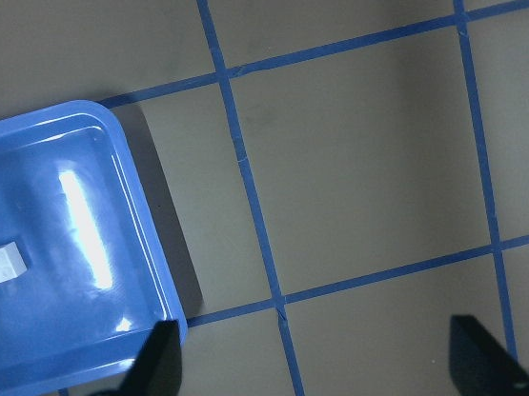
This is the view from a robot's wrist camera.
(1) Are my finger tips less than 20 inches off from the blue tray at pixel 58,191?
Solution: Yes.
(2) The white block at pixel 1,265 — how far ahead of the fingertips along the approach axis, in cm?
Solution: 25.7 centimeters.
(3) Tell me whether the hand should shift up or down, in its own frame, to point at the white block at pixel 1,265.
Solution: Down.
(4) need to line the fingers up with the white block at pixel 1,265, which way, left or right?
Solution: Left.
